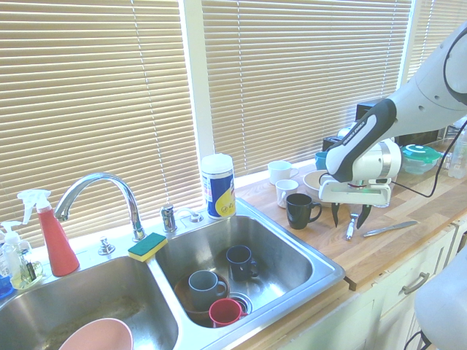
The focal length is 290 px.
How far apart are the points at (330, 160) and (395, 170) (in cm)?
15.2
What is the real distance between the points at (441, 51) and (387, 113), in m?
0.123
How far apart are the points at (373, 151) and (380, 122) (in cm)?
14.9
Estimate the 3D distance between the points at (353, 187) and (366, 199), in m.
0.065
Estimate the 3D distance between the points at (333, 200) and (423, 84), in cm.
45.2
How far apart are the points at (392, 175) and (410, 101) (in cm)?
23.9
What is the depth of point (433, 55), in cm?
45.7
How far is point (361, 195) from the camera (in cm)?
84.6
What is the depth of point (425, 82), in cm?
46.9
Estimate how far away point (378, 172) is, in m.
0.682
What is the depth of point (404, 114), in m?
0.516
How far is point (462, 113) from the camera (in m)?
0.476
